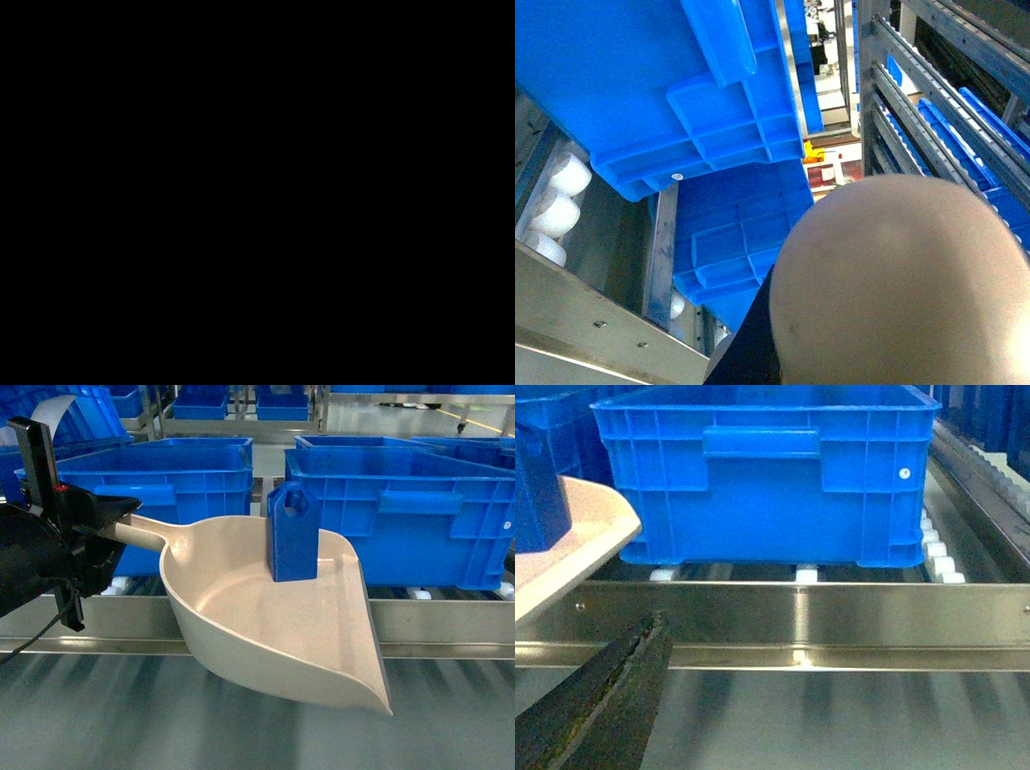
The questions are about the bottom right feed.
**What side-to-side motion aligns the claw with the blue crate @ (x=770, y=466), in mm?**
60 millimetres left.

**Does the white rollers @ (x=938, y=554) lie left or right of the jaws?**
Right.

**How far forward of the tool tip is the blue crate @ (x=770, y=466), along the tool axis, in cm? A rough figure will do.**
Approx. 33 centimetres.

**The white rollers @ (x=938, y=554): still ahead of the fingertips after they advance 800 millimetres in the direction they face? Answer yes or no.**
No.

